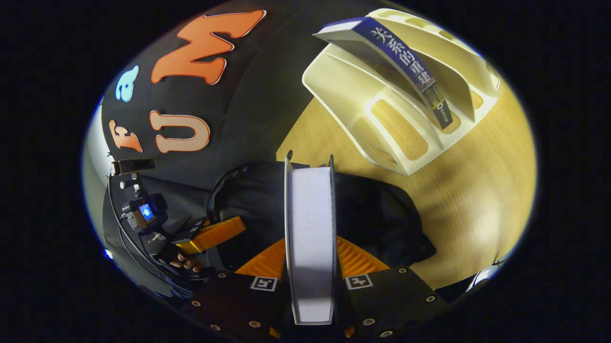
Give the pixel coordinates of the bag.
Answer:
[377, 215]

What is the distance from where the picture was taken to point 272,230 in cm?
19.4

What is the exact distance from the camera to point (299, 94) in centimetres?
53.6

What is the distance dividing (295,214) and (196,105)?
60.3 cm

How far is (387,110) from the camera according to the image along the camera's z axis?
0.908ft

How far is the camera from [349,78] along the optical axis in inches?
10.12

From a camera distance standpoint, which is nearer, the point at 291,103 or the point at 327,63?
the point at 327,63

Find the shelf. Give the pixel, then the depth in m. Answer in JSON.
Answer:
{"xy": [353, 95], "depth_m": 0.302}

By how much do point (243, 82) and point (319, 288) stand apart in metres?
0.609

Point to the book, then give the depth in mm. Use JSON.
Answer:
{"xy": [309, 238], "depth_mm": 104}

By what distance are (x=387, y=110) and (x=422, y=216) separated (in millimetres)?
258

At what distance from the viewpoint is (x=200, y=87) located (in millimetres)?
341

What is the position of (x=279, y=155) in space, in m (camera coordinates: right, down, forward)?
(-0.158, -0.131, 0.846)

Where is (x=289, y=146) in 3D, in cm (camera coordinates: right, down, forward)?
(-8.5, -15.9, 72.3)

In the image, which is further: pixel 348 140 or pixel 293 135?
pixel 293 135

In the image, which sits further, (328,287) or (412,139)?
(412,139)

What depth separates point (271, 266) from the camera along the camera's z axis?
87 millimetres

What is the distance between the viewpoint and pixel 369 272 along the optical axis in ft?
0.240

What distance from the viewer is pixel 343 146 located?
39.8 centimetres

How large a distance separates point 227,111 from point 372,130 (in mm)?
535
